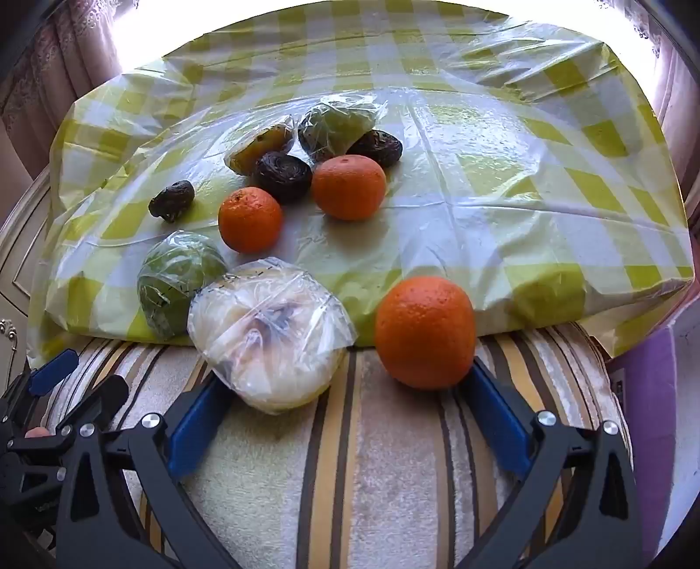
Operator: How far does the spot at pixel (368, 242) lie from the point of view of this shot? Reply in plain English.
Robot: The camera is separated from the spot at pixel (368, 242) by 5.6 in.
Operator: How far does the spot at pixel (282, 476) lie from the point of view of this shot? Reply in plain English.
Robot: The camera is separated from the spot at pixel (282, 476) by 2.8 in.
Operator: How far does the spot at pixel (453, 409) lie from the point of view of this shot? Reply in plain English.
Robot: The camera is separated from the spot at pixel (453, 409) by 3.6 in.
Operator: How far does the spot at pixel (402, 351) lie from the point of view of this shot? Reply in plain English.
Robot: The camera is separated from the spot at pixel (402, 351) by 3.6 in.
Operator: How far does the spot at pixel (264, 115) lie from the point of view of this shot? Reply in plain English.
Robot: The camera is separated from the spot at pixel (264, 115) by 10.8 in.
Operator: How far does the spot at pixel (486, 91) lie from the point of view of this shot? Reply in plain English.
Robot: The camera is separated from the spot at pixel (486, 91) by 10.7 in.
